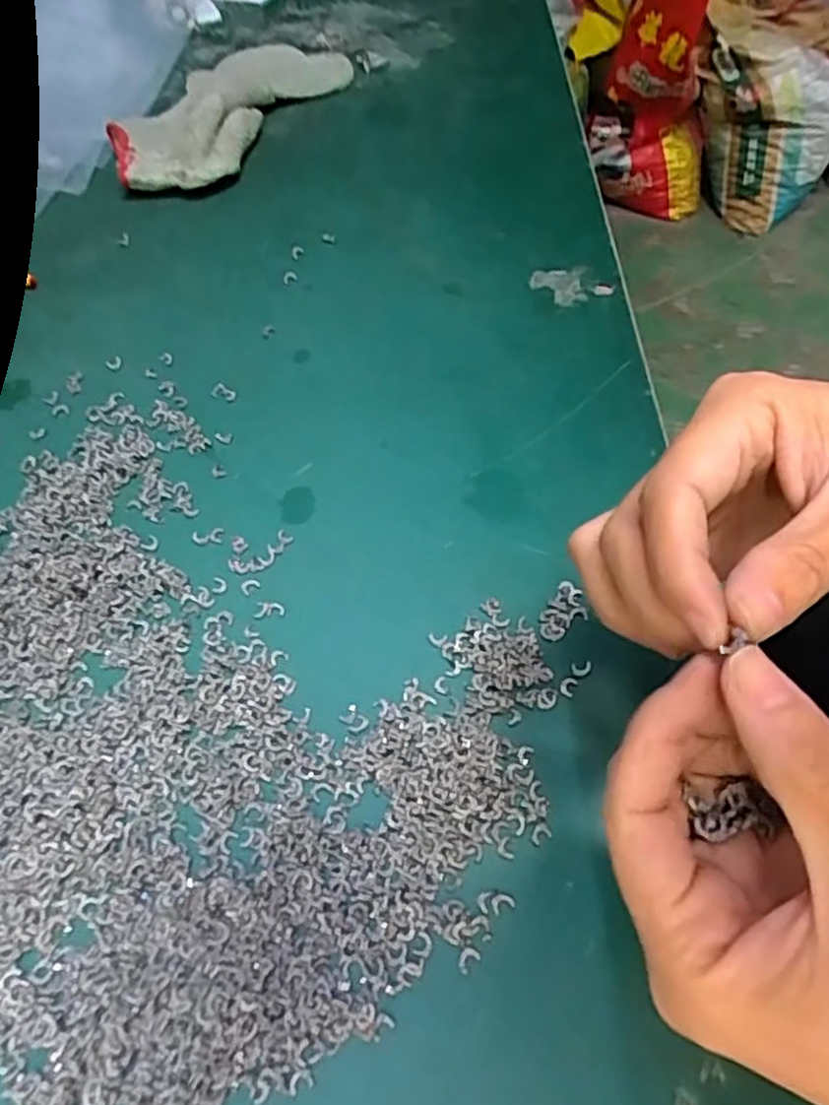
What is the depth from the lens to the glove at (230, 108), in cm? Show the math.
Edges: (120, 182), (339, 53)
Real size across the line of sight ≈ 17.8 cm
Size in the image = √((339 - 120)² + (182 - 53)²) = 254 px
Focal length ≈ 720 px
Depth = focal length · real size / size in the image = 720 · 17.8 / 254 = 50.5 cm
